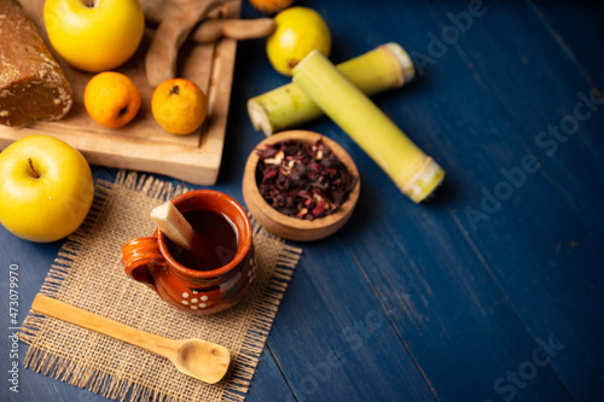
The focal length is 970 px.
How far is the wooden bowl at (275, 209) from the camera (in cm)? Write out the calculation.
Endpoints: (241, 186), (360, 186)
Real span ≈ 9.3 cm
Apparent span = 360 - 241 = 119 px
Distance from the camera = focal length × real span / apparent span = 970 × 9.3 / 119 = 75.8 cm
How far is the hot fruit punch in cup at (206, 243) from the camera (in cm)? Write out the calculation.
Endpoints: (167, 241), (237, 241)
Real span ≈ 5.0 cm
Apparent span = 237 - 167 = 70 px
Distance from the camera = focal length × real span / apparent span = 970 × 5.0 / 70 = 69.3 cm
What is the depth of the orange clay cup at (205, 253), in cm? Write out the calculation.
Endpoints: (121, 252), (255, 252)
Real span ≈ 9.4 cm
Apparent span = 255 - 121 = 134 px
Distance from the camera = focal length × real span / apparent span = 970 × 9.4 / 134 = 68.0 cm
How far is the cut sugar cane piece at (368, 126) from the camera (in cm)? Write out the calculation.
Endpoints: (301, 60), (433, 192)
Real span ≈ 15.2 cm
Apparent span = √((433 - 301)² + (192 - 60)²) = 187 px
Distance from the camera = focal length × real span / apparent span = 970 × 15.2 / 187 = 78.8 cm
